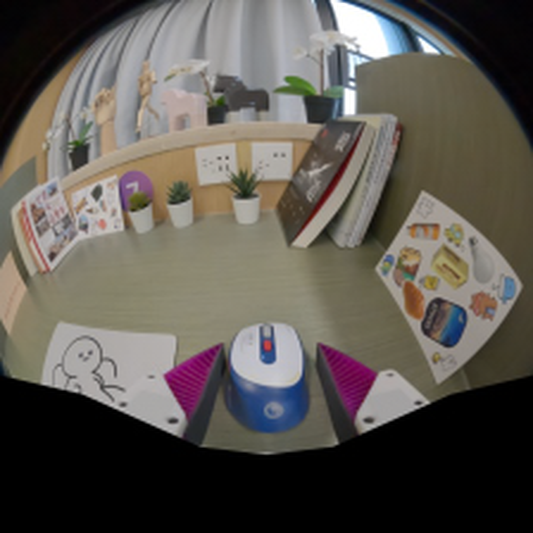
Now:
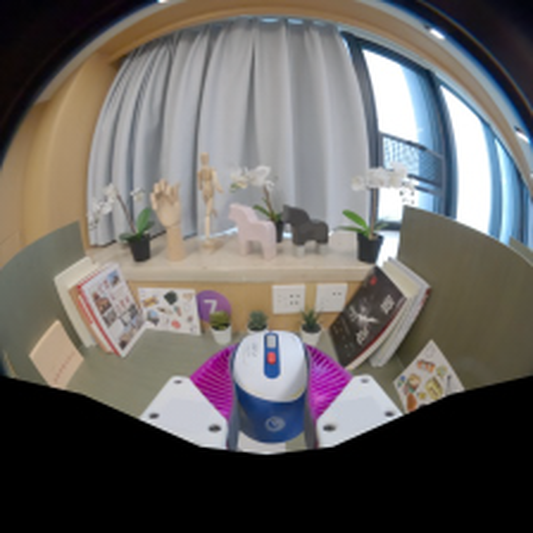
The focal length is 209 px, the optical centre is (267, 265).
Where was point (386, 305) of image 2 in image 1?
[341, 142]
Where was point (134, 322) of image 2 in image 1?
[66, 233]
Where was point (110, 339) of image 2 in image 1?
[42, 252]
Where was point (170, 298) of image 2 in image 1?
[96, 194]
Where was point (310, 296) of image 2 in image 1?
[243, 158]
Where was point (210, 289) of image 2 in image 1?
[131, 169]
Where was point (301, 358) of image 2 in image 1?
moved
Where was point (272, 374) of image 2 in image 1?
moved
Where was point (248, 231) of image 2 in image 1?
[176, 107]
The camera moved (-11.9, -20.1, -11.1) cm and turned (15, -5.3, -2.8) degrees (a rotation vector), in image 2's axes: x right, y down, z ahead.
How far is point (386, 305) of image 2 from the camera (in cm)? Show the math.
Match in image 1: (341, 142)
Lens distortion: too large to triangulate
Depth ≈ 41.1 cm
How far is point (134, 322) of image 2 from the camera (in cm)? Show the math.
Match in image 1: (66, 233)
Lens distortion: too large to triangulate
Depth ≈ 55.3 cm
